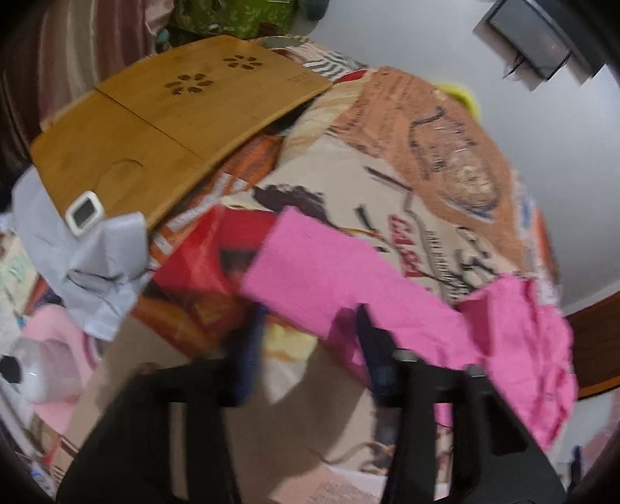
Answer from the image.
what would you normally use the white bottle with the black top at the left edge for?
it's normally used to hold and dispense some kind of liquid.
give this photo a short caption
gripper over a pink cloth on a cluttered bed-like surface
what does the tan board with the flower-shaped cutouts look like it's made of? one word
wood
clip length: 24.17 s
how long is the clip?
24.17 seconds
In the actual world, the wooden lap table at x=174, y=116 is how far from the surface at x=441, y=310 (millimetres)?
approx. 378 mm
